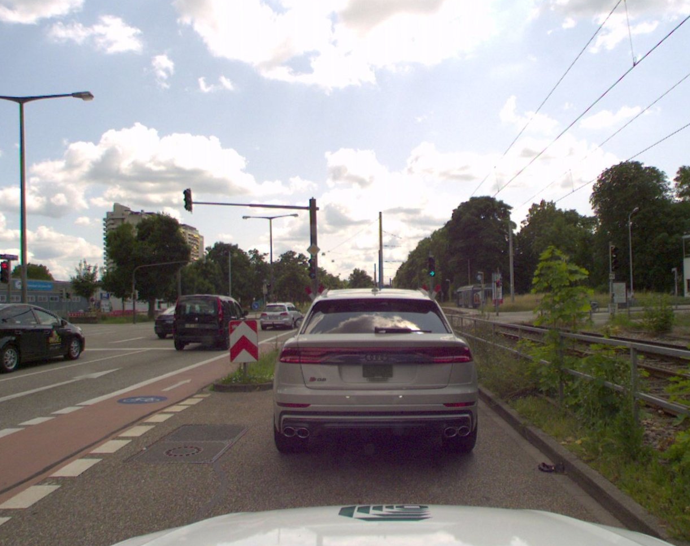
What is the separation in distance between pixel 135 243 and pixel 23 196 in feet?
128

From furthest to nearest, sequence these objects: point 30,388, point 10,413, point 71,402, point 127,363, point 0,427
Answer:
point 127,363 > point 30,388 > point 71,402 > point 10,413 > point 0,427

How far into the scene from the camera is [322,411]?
4.70 m

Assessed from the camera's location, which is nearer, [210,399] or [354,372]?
[354,372]

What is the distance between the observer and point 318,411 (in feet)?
15.5

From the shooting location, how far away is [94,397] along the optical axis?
926 centimetres

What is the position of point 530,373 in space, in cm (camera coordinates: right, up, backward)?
(272, -145, -777)

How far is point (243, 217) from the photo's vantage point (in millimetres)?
56497

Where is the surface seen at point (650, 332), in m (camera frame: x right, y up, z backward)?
(11.03, -2.11, -19.03)

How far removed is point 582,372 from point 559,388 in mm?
863

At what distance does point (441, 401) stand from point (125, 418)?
15.0ft

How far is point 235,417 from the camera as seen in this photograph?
7279 millimetres

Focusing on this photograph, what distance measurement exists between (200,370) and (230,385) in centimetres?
326

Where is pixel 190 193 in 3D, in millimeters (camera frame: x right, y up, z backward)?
(-6155, 3130, -22703)

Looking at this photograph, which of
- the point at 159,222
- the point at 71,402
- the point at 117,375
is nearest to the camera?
the point at 71,402

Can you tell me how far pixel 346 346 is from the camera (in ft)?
15.7

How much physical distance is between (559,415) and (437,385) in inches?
85.6

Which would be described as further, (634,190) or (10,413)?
(634,190)

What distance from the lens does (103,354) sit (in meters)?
17.4

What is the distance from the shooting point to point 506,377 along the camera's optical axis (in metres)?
7.88

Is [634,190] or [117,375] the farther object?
[634,190]

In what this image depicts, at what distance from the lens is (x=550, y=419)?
5892 millimetres

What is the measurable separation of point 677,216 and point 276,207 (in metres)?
62.3
